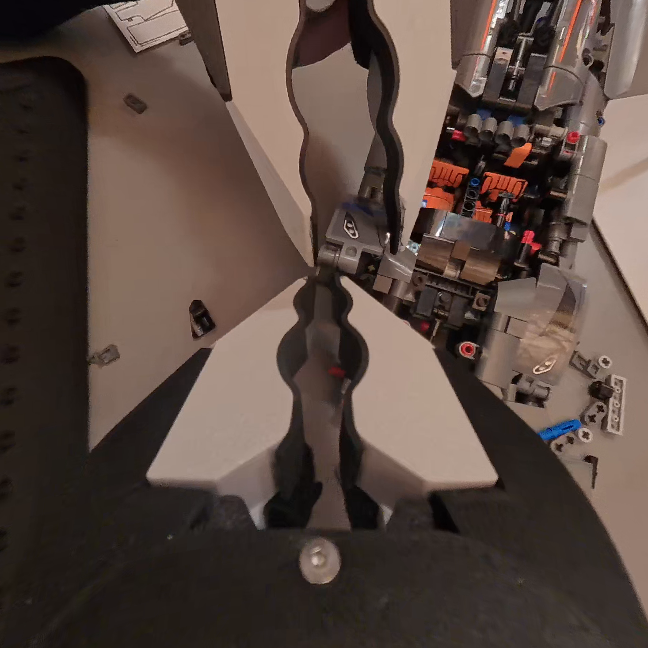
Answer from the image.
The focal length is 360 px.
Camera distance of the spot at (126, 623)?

I'd estimate 4 cm.

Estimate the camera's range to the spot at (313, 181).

Its depth is about 24 cm.

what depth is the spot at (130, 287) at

About 22 cm.

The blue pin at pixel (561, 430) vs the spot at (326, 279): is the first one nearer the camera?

nope

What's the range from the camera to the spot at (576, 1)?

I'd estimate 17 cm.

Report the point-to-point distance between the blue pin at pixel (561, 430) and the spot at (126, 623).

My estimate is 21 cm.

